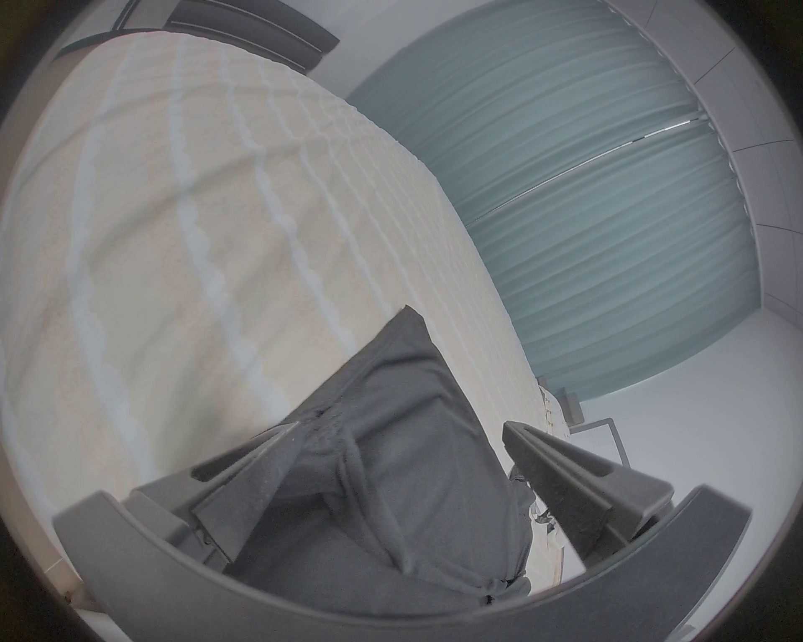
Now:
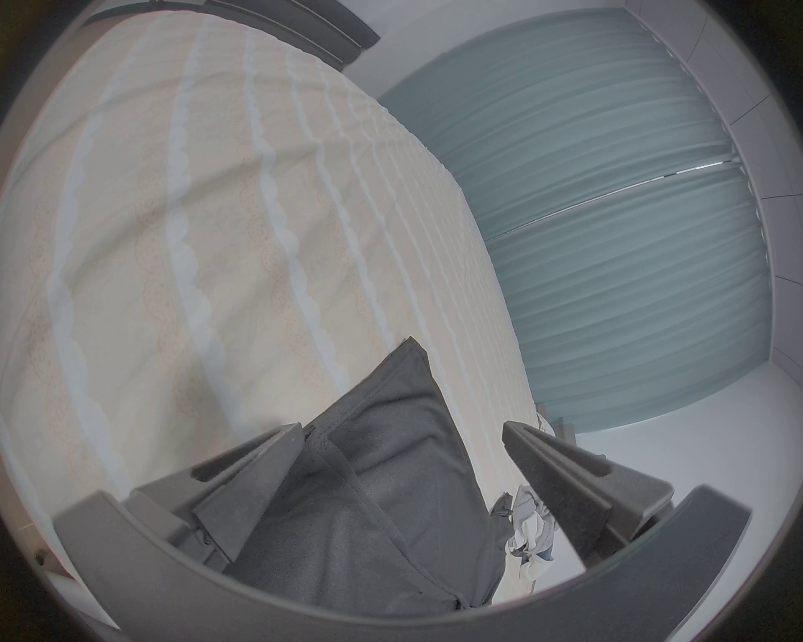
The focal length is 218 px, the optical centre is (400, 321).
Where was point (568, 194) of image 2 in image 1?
[542, 170]
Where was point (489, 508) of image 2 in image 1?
[507, 472]
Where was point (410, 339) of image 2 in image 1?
[407, 307]
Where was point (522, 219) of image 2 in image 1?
[499, 199]
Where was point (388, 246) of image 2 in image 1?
[375, 228]
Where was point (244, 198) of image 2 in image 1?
[243, 189]
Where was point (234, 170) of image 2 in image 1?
[232, 166]
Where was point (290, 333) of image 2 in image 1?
[298, 300]
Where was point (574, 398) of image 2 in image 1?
[573, 367]
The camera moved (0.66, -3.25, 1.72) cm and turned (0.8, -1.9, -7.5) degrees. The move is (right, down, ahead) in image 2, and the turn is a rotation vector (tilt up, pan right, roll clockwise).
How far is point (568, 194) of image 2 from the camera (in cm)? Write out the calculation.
Match in image 1: (542, 170)
Lens distortion: too large to triangulate
Depth by eye ≈ 106.6 cm
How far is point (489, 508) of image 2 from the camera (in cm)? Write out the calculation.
Match in image 1: (507, 472)
Lens distortion: too large to triangulate
Depth by eye ≈ 32.6 cm
